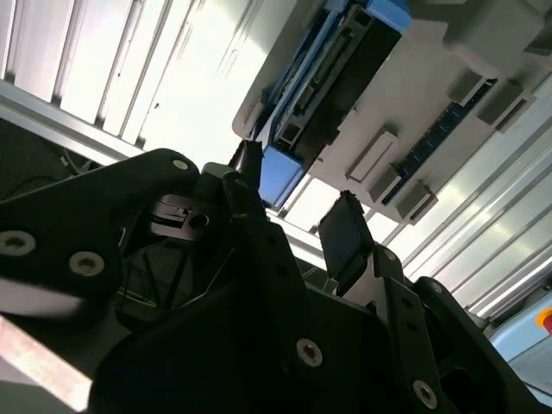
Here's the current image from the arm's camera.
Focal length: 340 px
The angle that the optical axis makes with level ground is 59 degrees.
